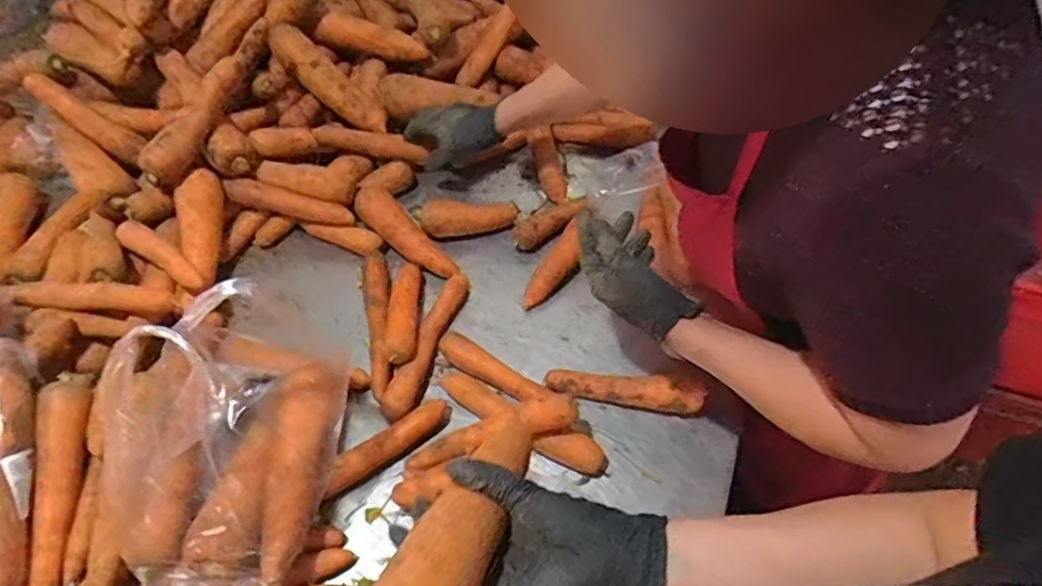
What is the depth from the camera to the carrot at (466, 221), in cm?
87.9
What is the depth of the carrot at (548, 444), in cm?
69.9
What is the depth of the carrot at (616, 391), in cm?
72.0
